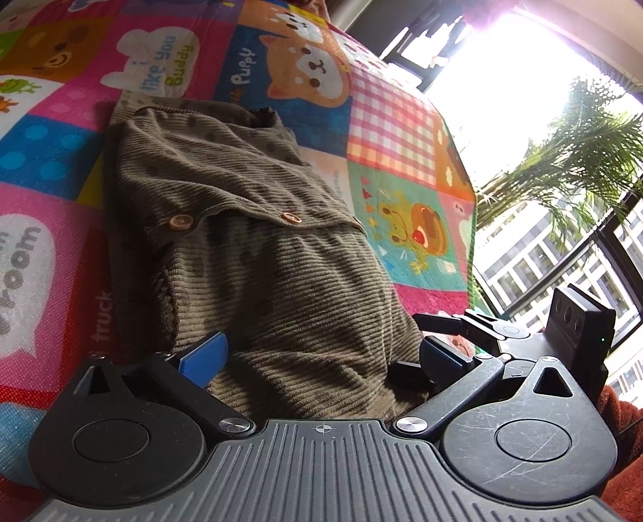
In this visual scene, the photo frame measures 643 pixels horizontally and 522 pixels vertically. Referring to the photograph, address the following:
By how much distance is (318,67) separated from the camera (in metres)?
0.374

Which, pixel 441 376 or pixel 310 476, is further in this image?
pixel 441 376

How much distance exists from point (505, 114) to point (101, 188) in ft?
8.663

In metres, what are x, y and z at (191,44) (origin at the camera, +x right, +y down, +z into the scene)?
(-0.176, -0.309, 0.299)

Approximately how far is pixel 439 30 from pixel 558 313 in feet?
8.909

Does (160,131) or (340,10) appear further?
(340,10)

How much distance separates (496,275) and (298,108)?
237.1cm

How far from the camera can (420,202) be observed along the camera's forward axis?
45.9 cm

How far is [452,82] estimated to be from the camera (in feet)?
6.980

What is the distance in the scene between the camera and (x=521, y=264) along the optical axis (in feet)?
6.711

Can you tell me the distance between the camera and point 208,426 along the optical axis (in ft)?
0.206

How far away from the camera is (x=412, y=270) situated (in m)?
0.374

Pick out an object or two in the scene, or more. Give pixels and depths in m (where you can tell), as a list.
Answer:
- palm [570,152]
- colourful play mat [406,133]: 0.461 m
- brown corduroy garment [257,249]: 0.176 m

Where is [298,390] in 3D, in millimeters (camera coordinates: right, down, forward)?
(-11, 57, 138)

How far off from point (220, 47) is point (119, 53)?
145mm

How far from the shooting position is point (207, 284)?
150mm

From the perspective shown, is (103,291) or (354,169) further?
(354,169)

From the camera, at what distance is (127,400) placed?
6.2 cm
